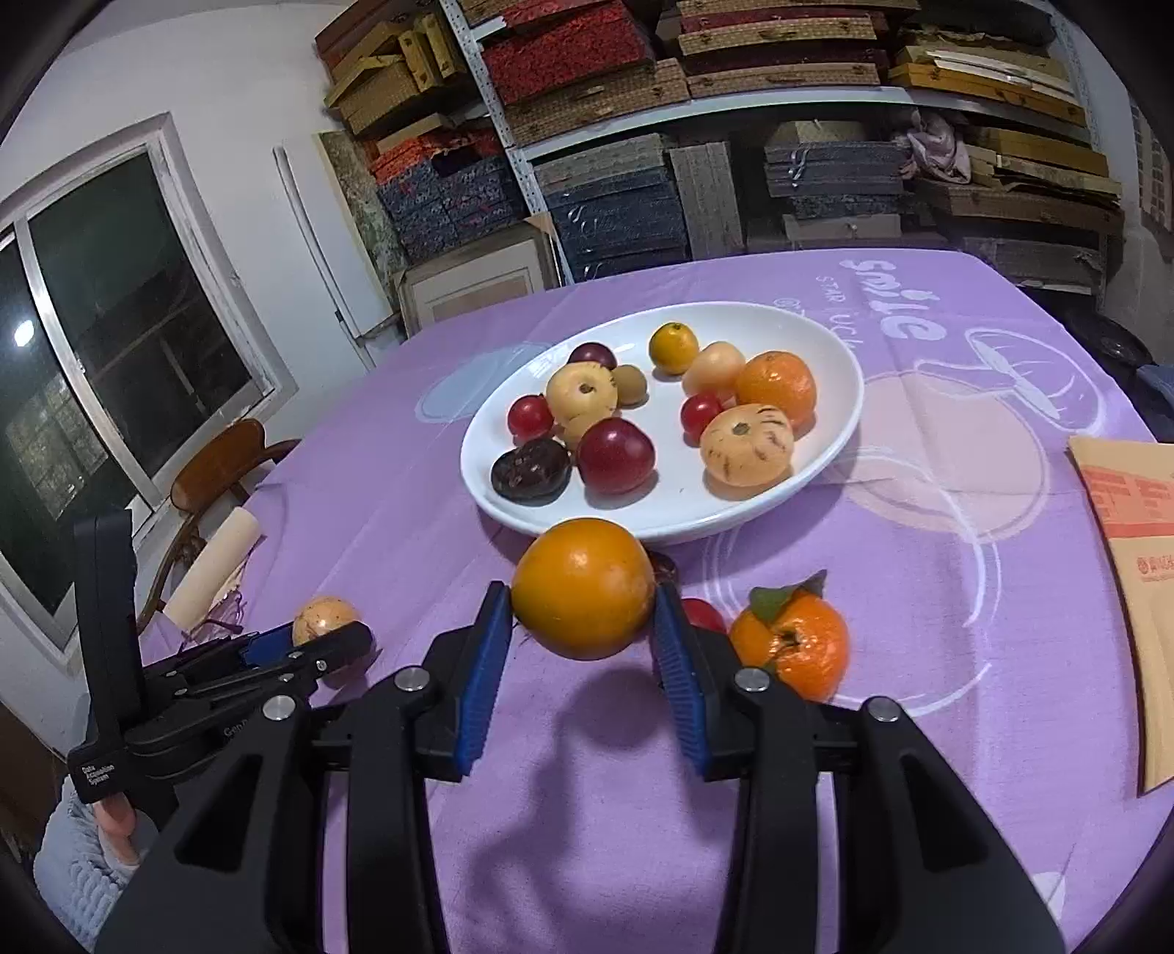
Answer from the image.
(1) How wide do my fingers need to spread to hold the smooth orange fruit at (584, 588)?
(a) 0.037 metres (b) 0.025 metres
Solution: (a) 0.037 metres
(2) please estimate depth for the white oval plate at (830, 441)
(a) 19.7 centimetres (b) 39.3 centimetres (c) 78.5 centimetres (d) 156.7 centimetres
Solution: (a) 19.7 centimetres
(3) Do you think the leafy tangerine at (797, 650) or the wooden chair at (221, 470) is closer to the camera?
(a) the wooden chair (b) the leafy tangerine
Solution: (b) the leafy tangerine
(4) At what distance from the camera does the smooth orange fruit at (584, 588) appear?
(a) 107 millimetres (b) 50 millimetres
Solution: (a) 107 millimetres
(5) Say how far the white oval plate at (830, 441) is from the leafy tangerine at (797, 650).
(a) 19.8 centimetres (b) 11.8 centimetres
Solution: (b) 11.8 centimetres
